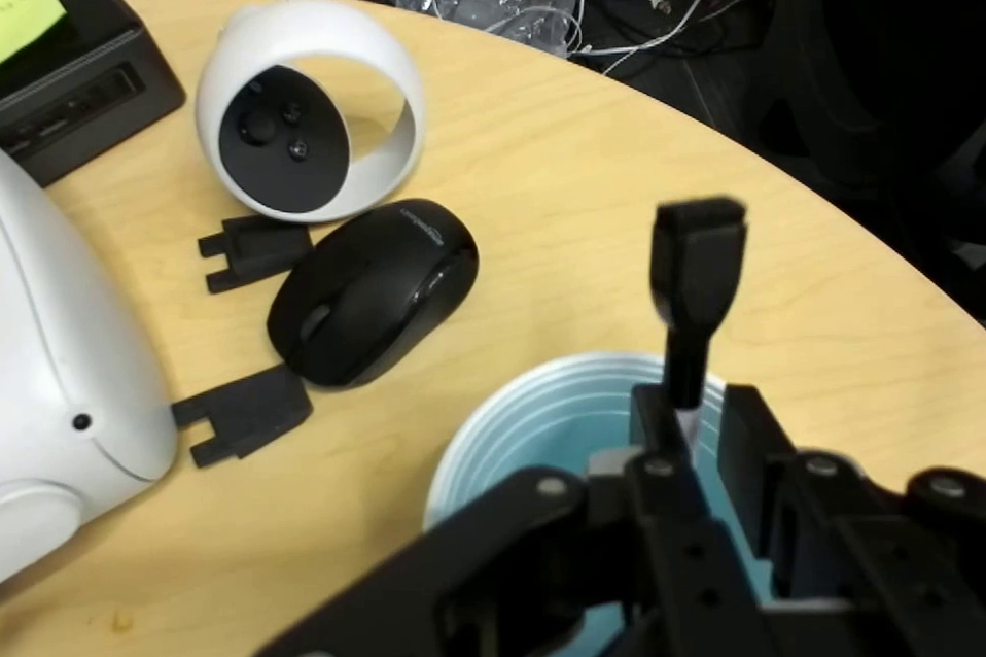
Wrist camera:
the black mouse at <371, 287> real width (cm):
5.9
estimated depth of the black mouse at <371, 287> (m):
0.304
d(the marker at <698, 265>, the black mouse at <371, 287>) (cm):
18.6
